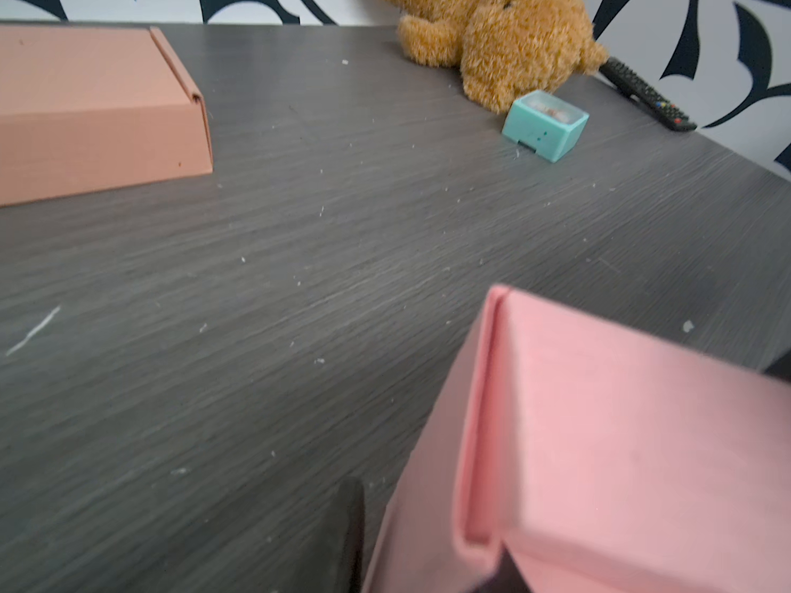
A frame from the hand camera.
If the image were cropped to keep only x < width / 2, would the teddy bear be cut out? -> Yes.
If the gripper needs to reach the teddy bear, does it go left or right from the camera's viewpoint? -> Right.
